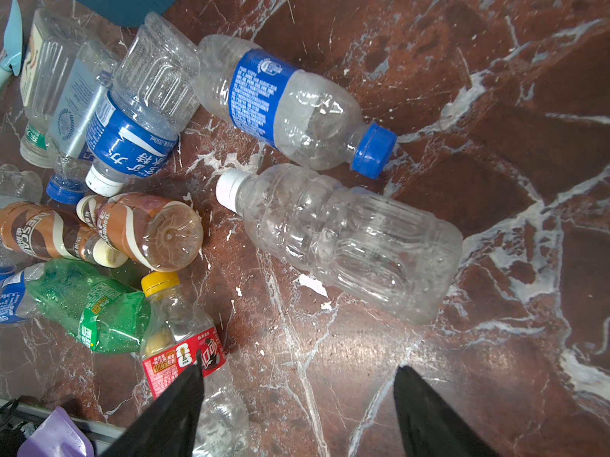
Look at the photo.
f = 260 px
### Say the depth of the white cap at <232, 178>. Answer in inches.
about 7.5 inches

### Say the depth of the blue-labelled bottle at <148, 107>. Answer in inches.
about 8.4 inches

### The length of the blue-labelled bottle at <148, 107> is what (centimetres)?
about 16.2 centimetres

